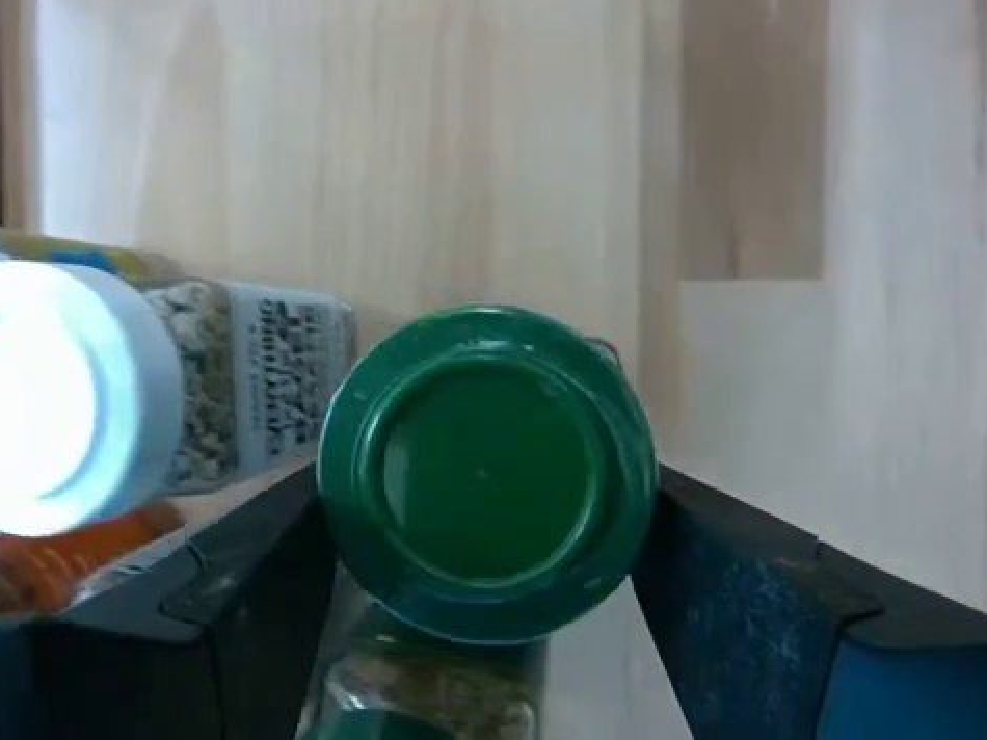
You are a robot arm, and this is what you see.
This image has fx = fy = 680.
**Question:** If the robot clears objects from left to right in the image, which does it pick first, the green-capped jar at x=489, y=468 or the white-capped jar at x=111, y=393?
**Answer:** The white-capped jar

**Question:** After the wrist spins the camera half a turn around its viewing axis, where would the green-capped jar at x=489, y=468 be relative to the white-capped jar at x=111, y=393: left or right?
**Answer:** Left

